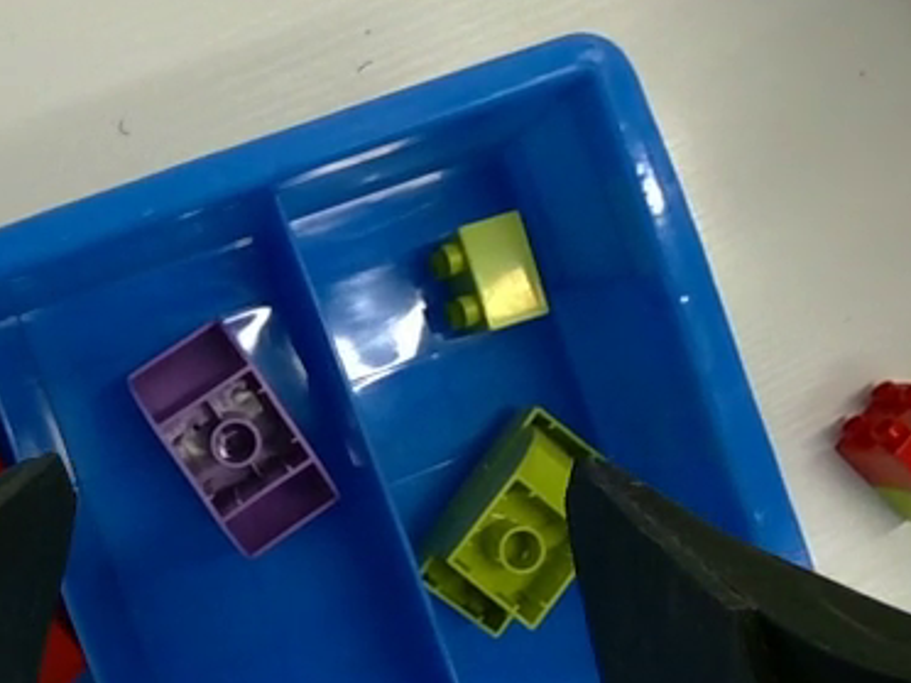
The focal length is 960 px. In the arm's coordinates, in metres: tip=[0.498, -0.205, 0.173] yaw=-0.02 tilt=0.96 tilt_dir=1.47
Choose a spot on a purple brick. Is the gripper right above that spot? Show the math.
Purple brick: at (221, 422)
Spot straight below the gripper: (286, 464)
Offset right in the picture ≈ -0.018 m
Offset up in the picture ≈ 0.011 m
Picture right, in the arm's axes = (cos(yaw), sin(yaw)) = (cos(-0.02), sin(-0.02)) = (1.000, -0.020)
Picture up, in the arm's axes = (-sin(yaw), cos(yaw)) = (0.020, 1.000)
Move = offset right × picture right + offset up × picture up = -0.018 × (1.000, -0.020) + 0.011 × (0.020, 1.000) = (-0.018, 0.011) m
Target = tip + move = (0.498, -0.205) + (-0.018, 0.011) = (0.480, -0.194) m
Distance to move = √((-0.018)² + 0.011²) = 0.021 m
Lined up (within 0.02 m)? 0.021 ≥ 0.02, so no
